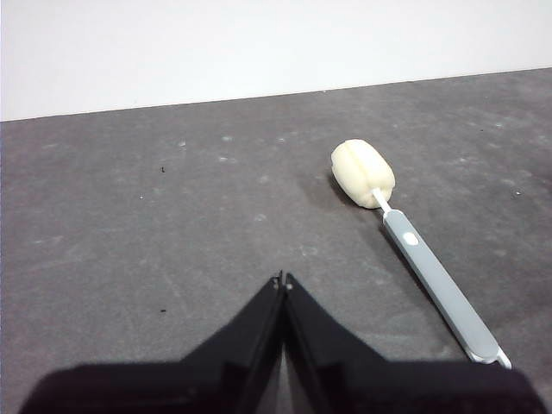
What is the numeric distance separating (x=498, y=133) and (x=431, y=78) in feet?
0.903

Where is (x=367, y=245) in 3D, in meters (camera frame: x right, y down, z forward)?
(0.077, 0.034, 0.352)

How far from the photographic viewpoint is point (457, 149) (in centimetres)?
53.3

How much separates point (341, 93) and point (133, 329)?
1.967 ft

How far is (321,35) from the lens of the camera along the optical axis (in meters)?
0.699

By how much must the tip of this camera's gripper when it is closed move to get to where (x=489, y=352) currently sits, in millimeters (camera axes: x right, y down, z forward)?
(127, 62, 109)

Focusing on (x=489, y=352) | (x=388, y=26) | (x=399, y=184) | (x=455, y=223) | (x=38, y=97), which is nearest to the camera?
(x=489, y=352)

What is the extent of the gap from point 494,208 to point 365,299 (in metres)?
0.203

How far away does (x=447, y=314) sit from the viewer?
0.272 metres

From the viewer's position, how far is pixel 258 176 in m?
0.479

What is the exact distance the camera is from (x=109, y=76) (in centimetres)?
65.0

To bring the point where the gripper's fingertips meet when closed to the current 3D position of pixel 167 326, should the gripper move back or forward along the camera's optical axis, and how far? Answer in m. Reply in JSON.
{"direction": "forward", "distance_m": 0.143}

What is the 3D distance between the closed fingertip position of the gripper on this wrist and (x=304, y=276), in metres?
0.187

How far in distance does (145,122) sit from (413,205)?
17.83 inches

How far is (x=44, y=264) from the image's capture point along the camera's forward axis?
33.8 centimetres

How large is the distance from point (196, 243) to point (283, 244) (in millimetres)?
80

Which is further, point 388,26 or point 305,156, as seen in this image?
point 388,26

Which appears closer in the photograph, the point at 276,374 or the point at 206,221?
the point at 276,374

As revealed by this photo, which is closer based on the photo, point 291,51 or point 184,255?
point 184,255

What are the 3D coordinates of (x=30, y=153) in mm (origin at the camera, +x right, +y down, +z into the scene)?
(-347, -74, 543)

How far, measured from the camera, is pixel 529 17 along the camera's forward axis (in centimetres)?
77.9

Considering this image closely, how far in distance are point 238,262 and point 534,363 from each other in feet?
0.721

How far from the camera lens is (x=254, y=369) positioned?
0.259 ft

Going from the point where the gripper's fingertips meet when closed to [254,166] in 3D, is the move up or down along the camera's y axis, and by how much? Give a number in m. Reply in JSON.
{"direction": "up", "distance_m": 0.079}

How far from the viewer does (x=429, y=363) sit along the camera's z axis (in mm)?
58

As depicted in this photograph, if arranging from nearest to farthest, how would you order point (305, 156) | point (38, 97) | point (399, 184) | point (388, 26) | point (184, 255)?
point (184, 255)
point (399, 184)
point (305, 156)
point (38, 97)
point (388, 26)

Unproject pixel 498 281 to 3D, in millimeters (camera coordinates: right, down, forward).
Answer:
(167, 58, 306)
